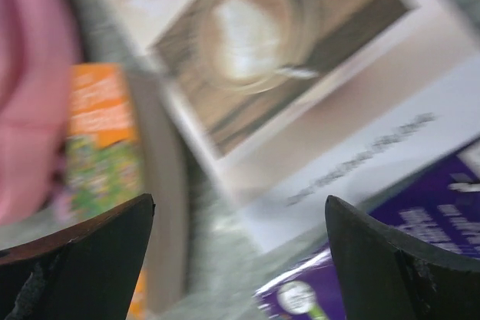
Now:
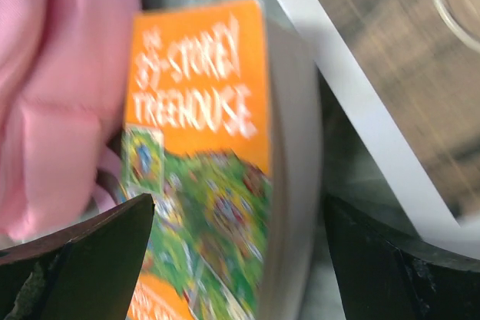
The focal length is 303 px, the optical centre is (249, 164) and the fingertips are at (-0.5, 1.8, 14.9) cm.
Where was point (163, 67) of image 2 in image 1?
[90, 96]
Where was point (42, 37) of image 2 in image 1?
[14, 81]
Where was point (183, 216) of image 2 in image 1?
[109, 185]
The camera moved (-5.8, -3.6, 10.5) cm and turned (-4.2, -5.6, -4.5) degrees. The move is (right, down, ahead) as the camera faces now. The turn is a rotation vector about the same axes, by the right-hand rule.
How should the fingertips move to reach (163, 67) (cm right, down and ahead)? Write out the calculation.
In image 1: (90, 96)
Lens distortion: small
With the camera's turn undone = (90, 96) rotated by (4.2, 5.6, 4.5) degrees = (130, 65)
Shift in x = 130 - 163 = -33 px
Pixels from centre = 130 - 249 = -119 px
Depth = (focal length * move right - pixels from centre * move ahead) / shift = (303 * (-5.8) - (-119) * 10.5) / (-33) = (-1757.4 - (-1249.5)) / (-33) = -507.9 / (-33) = 15.4 cm
Right of the camera = (x - centre x) * depth / focal length = (163 - 249) * 15.4 / 303 = -4.4 cm
Down from the camera = (y - centre y) * depth / focal length = (67 - 164) * 15.4 / 303 = -4.9 cm
Offset = (right, down, depth) - fingertips = (-4.4, -4.9, 15.4) - (-0.5, 1.8, 14.9) = (-3.9, -6.7, 0.5) cm
Between the fingers? no
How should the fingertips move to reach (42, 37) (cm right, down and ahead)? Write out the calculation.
In image 1: (14, 81)
Lens distortion: small, but the point shifts too little to triangulate reliably
Depth by eye ~ 15.2 cm
Right of the camera ~ -10.5 cm
Down from the camera ~ -6.5 cm
Offset = (right, down, depth) - fingertips = (-10.5, -6.5, 15.2) - (-0.5, 1.8, 14.9) = (-10.0, -8.3, 0.3) cm
Between the fingers? no
